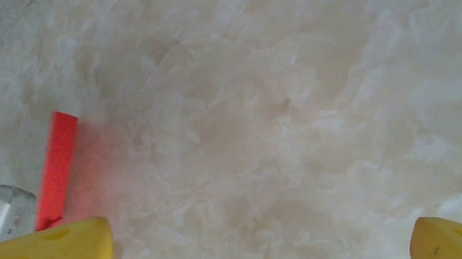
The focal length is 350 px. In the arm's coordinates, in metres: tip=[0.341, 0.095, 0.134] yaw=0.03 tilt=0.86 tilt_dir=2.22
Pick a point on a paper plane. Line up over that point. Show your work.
Paper plane: pixel (60, 167)
Spot straight below the gripper: (384, 206)
Gap right in the image ≈ -0.312 m
Gap up in the image ≈ 0.029 m
Image right, in the arm's axes = (cos(yaw), sin(yaw)) = (cos(0.03), sin(0.03)) = (1.000, 0.030)
Image up, in the arm's axes = (-sin(yaw), cos(yaw)) = (-0.030, 1.000)
Move = gap right × image right + gap up × image up = -0.312 × (1.000, 0.030) + 0.029 × (-0.030, 1.000) = (-0.313, 0.020) m
Goal = tip + move = (0.341, 0.095) + (-0.313, 0.020) = (0.028, 0.115) m
Length of the move = √((-0.313)² + 0.020²) = 0.314 m
Lined up before moving (within 0.02 m)? 0.314 ≥ 0.02, so no
